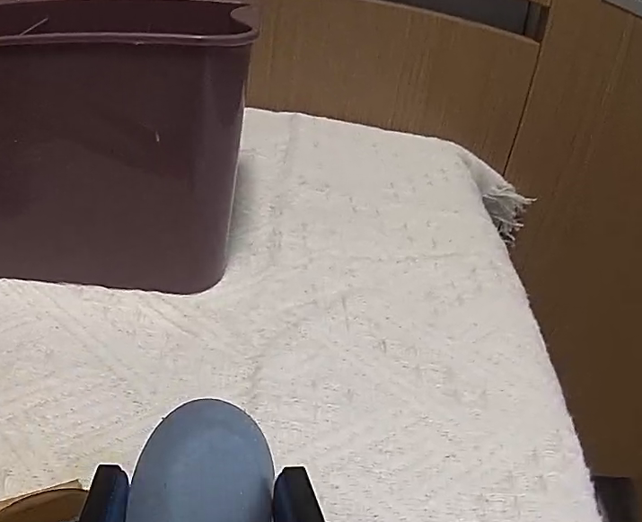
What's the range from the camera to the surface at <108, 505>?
approximately 3.5 in
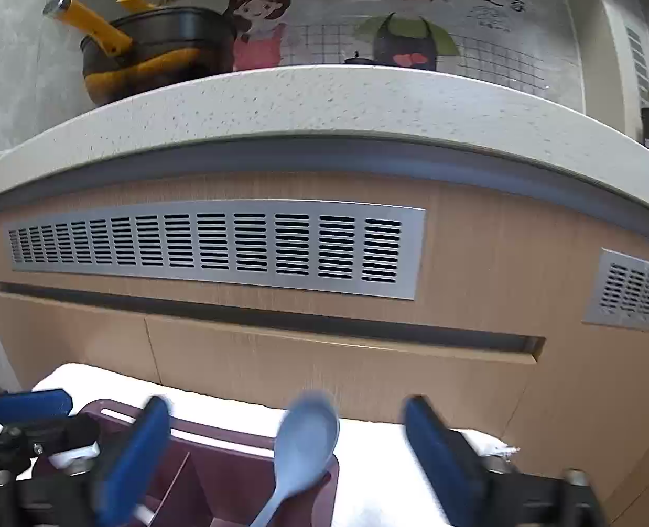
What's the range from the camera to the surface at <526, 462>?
approximately 12.4 in
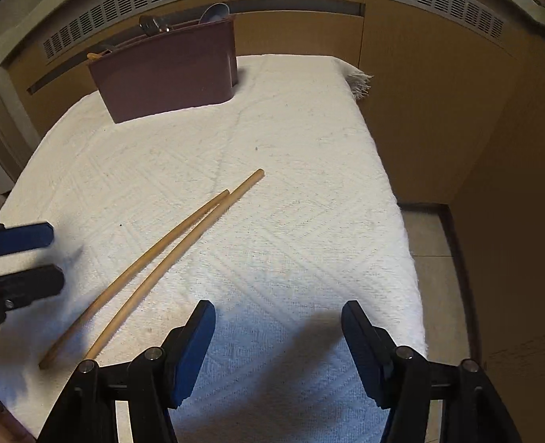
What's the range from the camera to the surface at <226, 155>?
approximately 8.0 in
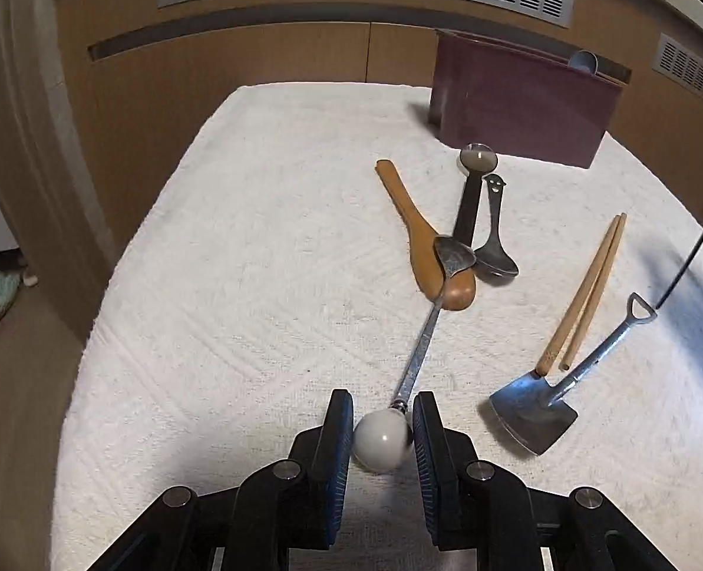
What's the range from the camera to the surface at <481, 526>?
approximately 2.2 in
